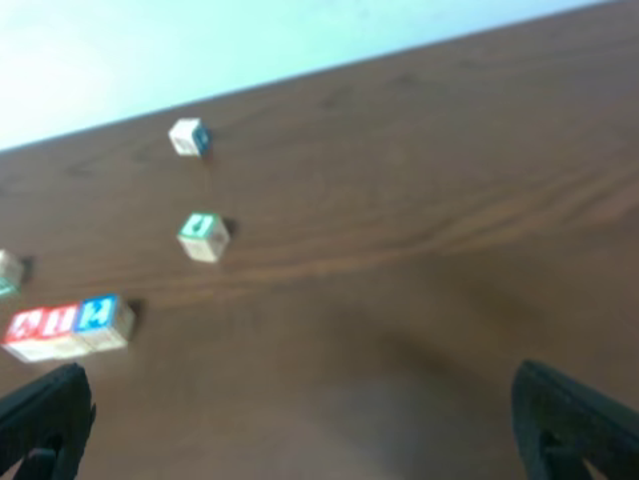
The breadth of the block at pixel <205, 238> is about 4.1 cm.
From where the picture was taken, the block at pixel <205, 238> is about 36.5 cm away.
